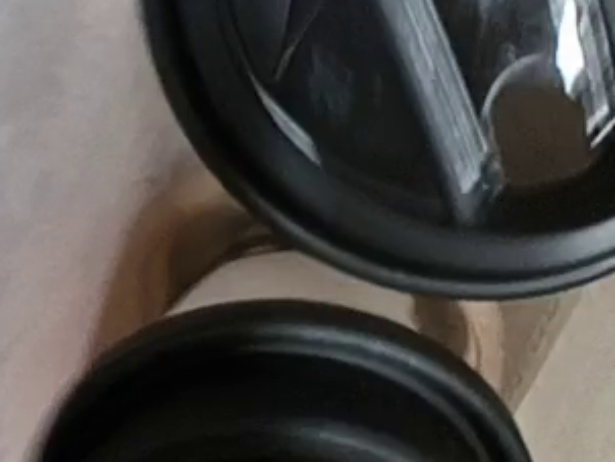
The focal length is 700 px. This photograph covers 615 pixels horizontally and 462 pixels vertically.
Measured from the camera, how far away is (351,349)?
0.097 metres

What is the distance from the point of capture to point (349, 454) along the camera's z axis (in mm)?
91

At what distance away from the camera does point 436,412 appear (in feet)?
0.322

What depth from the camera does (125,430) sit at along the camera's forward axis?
9.3cm

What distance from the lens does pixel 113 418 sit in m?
0.095

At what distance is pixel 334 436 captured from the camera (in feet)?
0.300
